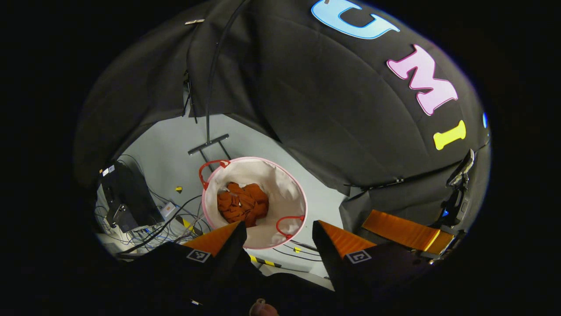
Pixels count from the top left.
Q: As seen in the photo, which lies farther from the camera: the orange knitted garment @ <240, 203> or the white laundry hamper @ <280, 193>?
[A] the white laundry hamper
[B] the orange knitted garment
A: [B] the orange knitted garment
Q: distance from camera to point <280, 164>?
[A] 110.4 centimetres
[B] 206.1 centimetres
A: [A] 110.4 centimetres
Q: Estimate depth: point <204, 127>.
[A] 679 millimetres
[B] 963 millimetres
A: [B] 963 millimetres
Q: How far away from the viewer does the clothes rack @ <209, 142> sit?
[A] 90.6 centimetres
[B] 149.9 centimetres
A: [A] 90.6 centimetres
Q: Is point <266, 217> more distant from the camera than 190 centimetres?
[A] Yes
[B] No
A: [B] No
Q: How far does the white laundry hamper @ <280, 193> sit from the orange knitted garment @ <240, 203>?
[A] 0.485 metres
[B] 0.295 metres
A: [B] 0.295 metres
